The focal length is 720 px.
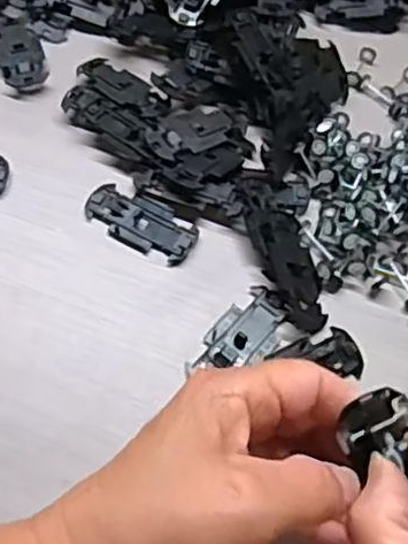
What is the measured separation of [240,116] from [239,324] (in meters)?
0.139

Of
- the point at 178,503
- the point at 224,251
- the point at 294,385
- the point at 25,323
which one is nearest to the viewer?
the point at 178,503

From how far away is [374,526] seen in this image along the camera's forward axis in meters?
0.256

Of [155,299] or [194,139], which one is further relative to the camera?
[194,139]

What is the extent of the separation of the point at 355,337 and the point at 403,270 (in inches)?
1.92

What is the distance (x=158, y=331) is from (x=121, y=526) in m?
0.143

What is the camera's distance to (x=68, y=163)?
417 millimetres

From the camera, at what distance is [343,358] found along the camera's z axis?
1.215 feet

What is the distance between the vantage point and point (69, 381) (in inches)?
13.95

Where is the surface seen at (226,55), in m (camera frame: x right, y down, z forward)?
(0.014, -0.136, 0.446)

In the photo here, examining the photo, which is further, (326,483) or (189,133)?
(189,133)

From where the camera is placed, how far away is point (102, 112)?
16.60 inches

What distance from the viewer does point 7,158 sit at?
1.361 ft

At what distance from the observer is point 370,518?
0.848 ft

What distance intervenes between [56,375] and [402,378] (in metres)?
0.171

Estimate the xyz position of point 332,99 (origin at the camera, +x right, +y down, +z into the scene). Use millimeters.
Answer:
(79, -107, 447)

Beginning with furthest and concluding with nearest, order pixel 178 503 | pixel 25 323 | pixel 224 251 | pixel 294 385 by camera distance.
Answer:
1. pixel 224 251
2. pixel 25 323
3. pixel 294 385
4. pixel 178 503

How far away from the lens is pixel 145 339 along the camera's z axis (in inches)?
14.51

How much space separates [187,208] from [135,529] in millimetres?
203

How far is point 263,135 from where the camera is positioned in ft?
1.434

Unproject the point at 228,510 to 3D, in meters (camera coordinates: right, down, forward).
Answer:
(0.007, 0.075, 0.236)

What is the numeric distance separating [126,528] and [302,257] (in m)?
0.189
